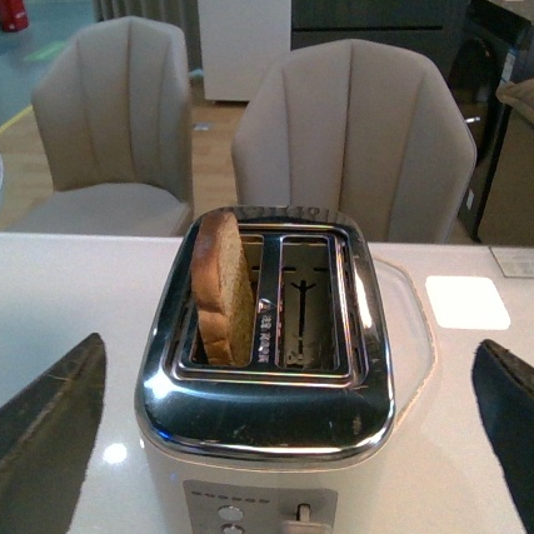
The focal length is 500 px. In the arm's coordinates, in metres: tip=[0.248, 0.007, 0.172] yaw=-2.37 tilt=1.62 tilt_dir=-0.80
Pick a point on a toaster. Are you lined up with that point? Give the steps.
Toaster: at (267, 439)
Spot straight below the gripper: below the picture
Offset right in the picture ≈ -0.003 m
Offset up in the picture ≈ 0.106 m
Picture right, in the arm's axes = (cos(yaw), sin(yaw)) = (cos(-2.37), sin(-2.37)) = (-0.717, -0.697)
Picture up, in the arm's axes = (-sin(yaw), cos(yaw)) = (0.697, -0.717)
Move = offset right × picture right + offset up × picture up = -0.003 × (-0.717, -0.697) + 0.106 × (0.697, -0.717) = (0.076, -0.074) m
Target = tip + move = (0.248, 0.007) + (0.076, -0.074) = (0.324, -0.067) m
Distance to move = √(0.076² + (-0.074)²) = 0.106 m
Lined up (within 0.02 m)? 0.106 ≥ 0.02, so no
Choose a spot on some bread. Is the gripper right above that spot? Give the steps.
Bread: at (220, 289)
Spot straight below the gripper: below the picture
Offset right in the picture ≈ -0.030 m
Offset up in the picture ≈ 0.196 m
Picture right, in the arm's axes = (cos(yaw), sin(yaw)) = (cos(-2.37), sin(-2.37)) = (-0.717, -0.697)
Picture up, in the arm's axes = (-sin(yaw), cos(yaw)) = (0.697, -0.717)
Move = offset right × picture right + offset up × picture up = -0.030 × (-0.717, -0.697) + 0.196 × (0.697, -0.717) = (0.158, -0.120) m
Target = tip + move = (0.248, 0.007) + (0.158, -0.120) = (0.406, -0.113) m
Distance to move = √(0.158² + (-0.120)²) = 0.198 m
Lined up (within 0.02 m)? 0.198 ≥ 0.02, so no
